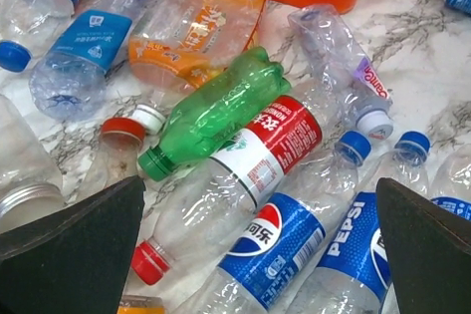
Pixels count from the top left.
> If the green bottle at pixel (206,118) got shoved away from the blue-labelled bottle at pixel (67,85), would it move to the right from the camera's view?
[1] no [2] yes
2
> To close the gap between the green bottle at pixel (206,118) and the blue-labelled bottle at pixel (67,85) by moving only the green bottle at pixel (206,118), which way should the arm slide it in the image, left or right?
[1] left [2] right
1
